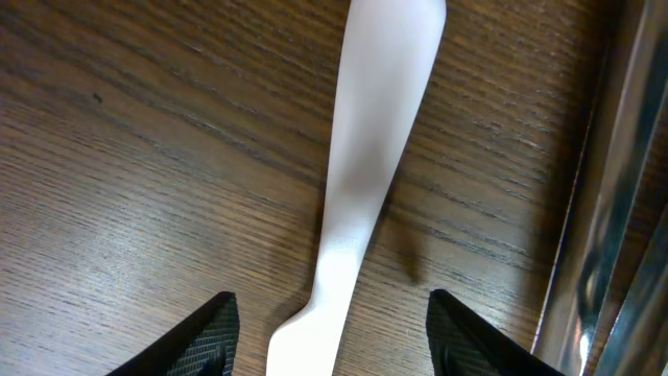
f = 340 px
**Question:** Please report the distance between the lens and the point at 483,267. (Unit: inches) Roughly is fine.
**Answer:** 4 in

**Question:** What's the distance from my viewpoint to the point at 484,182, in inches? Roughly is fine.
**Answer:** 4 in

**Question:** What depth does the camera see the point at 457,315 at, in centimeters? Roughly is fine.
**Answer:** 8 cm

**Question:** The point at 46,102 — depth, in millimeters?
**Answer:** 94 mm

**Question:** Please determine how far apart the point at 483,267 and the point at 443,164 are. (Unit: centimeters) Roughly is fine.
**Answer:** 3 cm

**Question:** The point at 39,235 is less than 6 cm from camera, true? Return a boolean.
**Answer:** false

